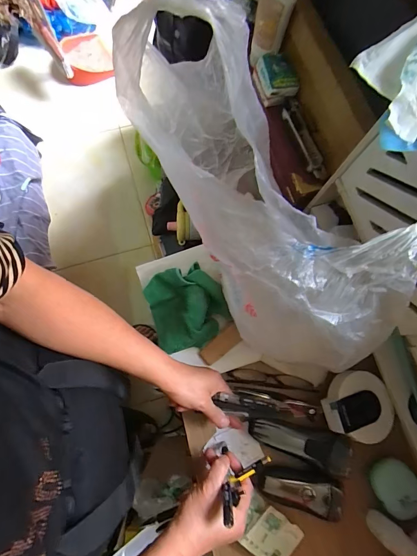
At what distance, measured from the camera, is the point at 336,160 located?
1.640 ft

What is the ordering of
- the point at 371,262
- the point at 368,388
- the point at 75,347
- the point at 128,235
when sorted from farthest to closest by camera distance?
the point at 128,235 > the point at 368,388 > the point at 75,347 > the point at 371,262

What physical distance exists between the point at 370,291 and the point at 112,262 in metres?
1.16

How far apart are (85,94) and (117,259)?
849mm

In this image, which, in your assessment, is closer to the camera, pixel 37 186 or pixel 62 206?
pixel 37 186

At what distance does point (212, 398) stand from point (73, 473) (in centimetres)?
21.2

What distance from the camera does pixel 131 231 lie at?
4.559ft

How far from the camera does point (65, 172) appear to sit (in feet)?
4.77

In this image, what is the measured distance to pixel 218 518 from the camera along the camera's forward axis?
0.37 m

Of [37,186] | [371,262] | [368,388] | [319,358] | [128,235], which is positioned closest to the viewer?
[371,262]

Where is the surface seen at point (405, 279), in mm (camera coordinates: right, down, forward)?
(171, 1, 290)

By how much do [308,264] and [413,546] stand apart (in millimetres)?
396

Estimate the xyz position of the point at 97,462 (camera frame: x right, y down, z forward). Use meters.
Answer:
(-0.111, 0.183, 0.315)

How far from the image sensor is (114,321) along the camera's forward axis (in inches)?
14.48

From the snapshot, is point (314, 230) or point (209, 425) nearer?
point (314, 230)

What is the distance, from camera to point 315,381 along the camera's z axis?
20.13 inches

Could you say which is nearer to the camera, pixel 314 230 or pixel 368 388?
pixel 314 230

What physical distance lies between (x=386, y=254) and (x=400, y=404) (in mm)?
338

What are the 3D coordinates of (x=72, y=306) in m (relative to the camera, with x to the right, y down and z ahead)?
(-0.145, 0.030, 0.330)

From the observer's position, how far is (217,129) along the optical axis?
0.39 meters

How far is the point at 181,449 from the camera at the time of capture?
113.7cm

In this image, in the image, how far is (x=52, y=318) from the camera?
32.2cm

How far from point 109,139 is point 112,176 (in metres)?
0.17
